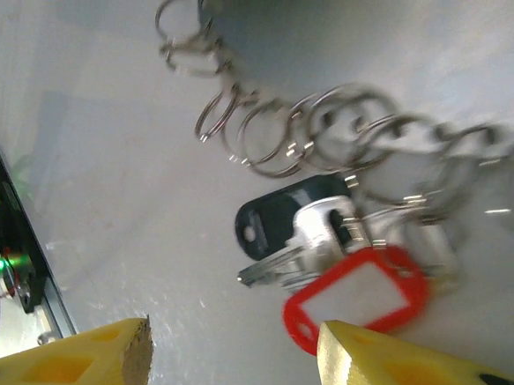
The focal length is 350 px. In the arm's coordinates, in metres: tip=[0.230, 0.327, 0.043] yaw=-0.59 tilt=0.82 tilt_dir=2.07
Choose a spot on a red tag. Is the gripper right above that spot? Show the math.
Red tag: at (364, 291)
Spot straight below the gripper: (293, 306)
Offset right in the image ≈ 0.024 m
Offset up in the image ≈ 0.011 m
Image right, in the arm's axes = (cos(yaw), sin(yaw)) = (cos(-0.59), sin(-0.59)) = (0.831, -0.556)
Image up, in the arm's axes = (-sin(yaw), cos(yaw)) = (0.556, 0.831)
Move = offset right * image right + offset up * image up = 0.024 * (0.831, -0.556) + 0.011 * (0.556, 0.831) = (0.026, -0.004) m
Goal = tip + move = (0.230, 0.327) + (0.026, -0.004) = (0.256, 0.323) m
Distance to move = sqrt(0.026^2 + (-0.004)^2) = 0.026 m
Lined up (within 0.02 m)? 0.026 >= 0.02, so no
